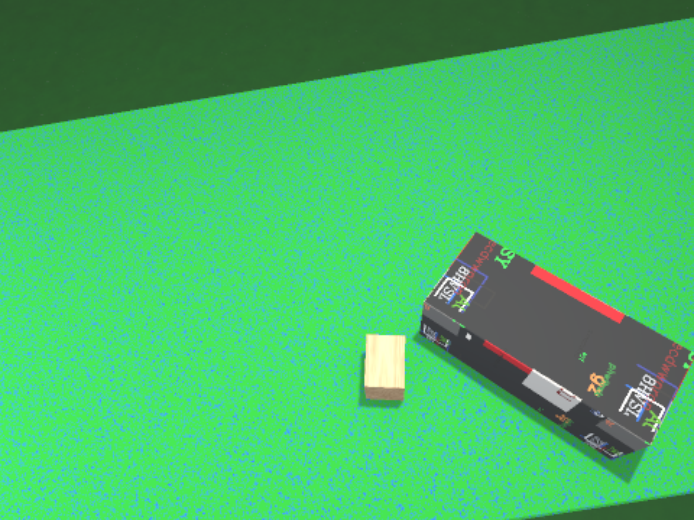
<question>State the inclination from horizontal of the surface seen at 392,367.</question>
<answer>roughly 0 degrees</answer>
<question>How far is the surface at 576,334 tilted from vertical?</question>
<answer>roughly 90 degrees</answer>
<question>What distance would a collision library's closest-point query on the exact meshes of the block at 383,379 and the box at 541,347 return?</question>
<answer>roughly 2.6 cm</answer>
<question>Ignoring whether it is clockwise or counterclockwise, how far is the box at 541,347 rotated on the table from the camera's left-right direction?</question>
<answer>roughly 37 degrees</answer>
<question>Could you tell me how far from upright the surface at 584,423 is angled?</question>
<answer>roughly 0 degrees</answer>
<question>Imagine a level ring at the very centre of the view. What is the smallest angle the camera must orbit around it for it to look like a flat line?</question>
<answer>roughly 62 degrees</answer>
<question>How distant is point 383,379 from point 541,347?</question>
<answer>roughly 14.5 cm</answer>
